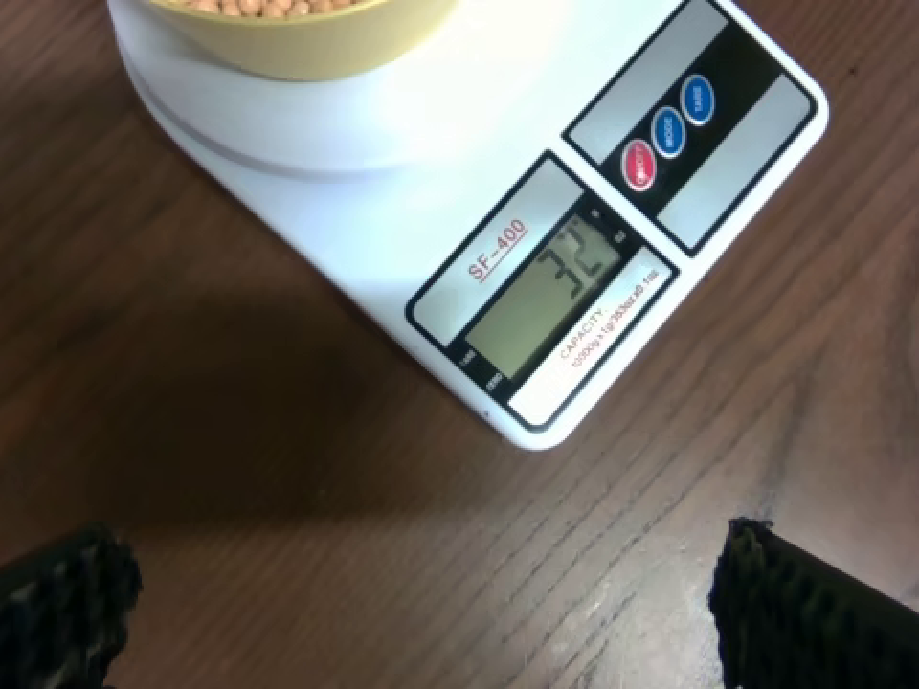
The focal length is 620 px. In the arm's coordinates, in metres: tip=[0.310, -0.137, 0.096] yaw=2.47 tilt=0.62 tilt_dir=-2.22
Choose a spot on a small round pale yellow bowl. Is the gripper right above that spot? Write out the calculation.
Small round pale yellow bowl: at (316, 46)
Where the gripper would land: (431, 503)
Gap right in the picture ~ -0.026 m
Gap up in the picture ~ 0.108 m
Picture right, in the arm's axes = (cos(yaw), sin(yaw)) = (cos(2.47), sin(2.47)) = (-0.783, 0.622)
Picture up, in the arm's axes = (-sin(yaw), cos(yaw)) = (-0.622, -0.783)
Move = gap right * picture right + gap up * picture up = -0.026 * (-0.783, 0.622) + 0.108 * (-0.622, -0.783) = (-0.047, -0.101) m
Goal = tip + move = (0.310, -0.137) + (-0.047, -0.101) = (0.263, -0.238) m
Distance to move = sqrt((-0.047)**2 + (-0.101)**2) = 0.111 m
Lined up (within 0.02 m)? 0.111 >= 0.02, so no
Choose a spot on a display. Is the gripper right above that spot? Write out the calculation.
Display: at (563, 278)
Where the gripper would land: (431, 503)
Gap right in the picture ~ 0.039 m
Gap up in the picture ~ 0.068 m
Picture right, in the arm's axes = (cos(yaw), sin(yaw)) = (cos(2.47), sin(2.47)) = (-0.783, 0.622)
Picture up, in the arm's axes = (-sin(yaw), cos(yaw)) = (-0.622, -0.783)
Move = gap right * picture right + gap up * picture up = 0.039 * (-0.783, 0.622) + 0.068 * (-0.622, -0.783) = (-0.073, -0.029) m
Goal = tip + move = (0.310, -0.137) + (-0.073, -0.029) = (0.237, -0.166) m
Distance to move = sqrt((-0.073)**2 + (-0.029)**2) = 0.079 m
Lined up (within 0.02 m)? 0.079 >= 0.02, so no
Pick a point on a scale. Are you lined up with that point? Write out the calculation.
Scale: at (515, 182)
Where the gripper would land: (431, 503)
Gap right in the picture ~ 0.025 m
Gap up in the picture ~ 0.096 m
Picture right, in the arm's axes = (cos(yaw), sin(yaw)) = (cos(2.47), sin(2.47)) = (-0.783, 0.622)
Picture up, in the arm's axes = (-sin(yaw), cos(yaw)) = (-0.622, -0.783)
Move = gap right * picture right + gap up * picture up = 0.025 * (-0.783, 0.622) + 0.096 * (-0.622, -0.783) = (-0.079, -0.060) m
Goal = tip + move = (0.310, -0.137) + (-0.079, -0.060) = (0.231, -0.197) m
Distance to move = sqrt((-0.079)**2 + (-0.060)**2) = 0.099 m
Lined up (within 0.02 m)? 0.099 >= 0.02, so no
